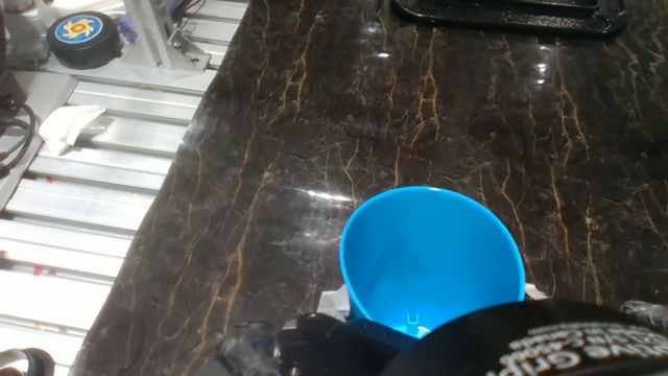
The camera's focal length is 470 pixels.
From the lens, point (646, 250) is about 0.404 meters away.
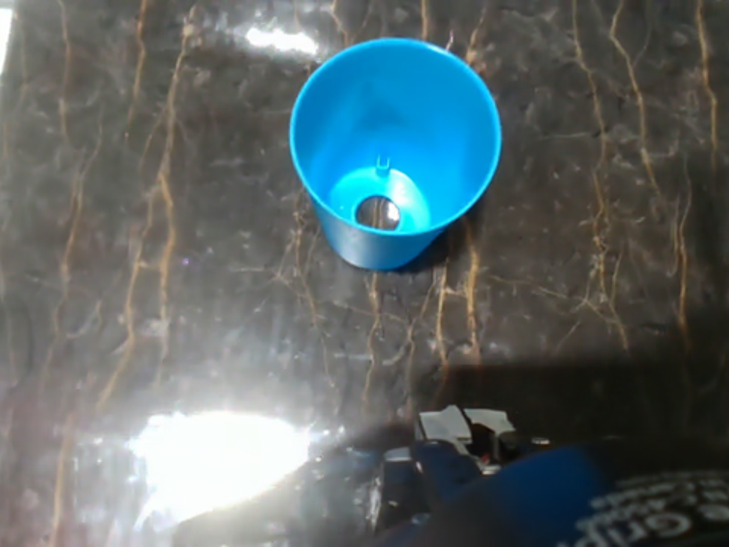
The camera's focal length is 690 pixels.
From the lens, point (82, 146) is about 0.338 meters away.
